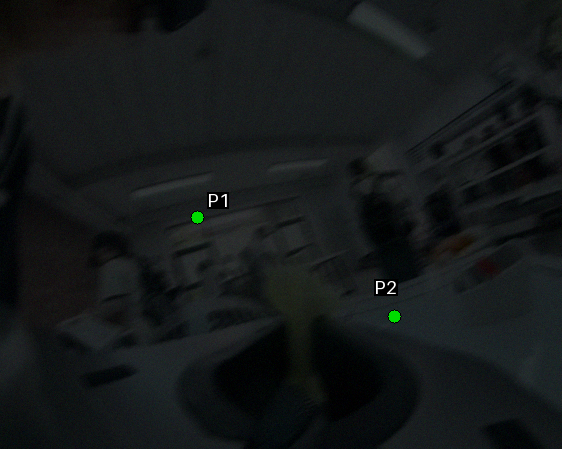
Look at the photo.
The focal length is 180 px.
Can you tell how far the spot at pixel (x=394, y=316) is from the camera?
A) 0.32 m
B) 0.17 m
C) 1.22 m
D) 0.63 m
A
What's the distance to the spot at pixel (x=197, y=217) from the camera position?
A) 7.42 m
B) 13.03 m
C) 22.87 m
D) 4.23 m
D
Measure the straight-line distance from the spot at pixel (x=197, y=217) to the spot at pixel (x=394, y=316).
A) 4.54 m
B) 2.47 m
A
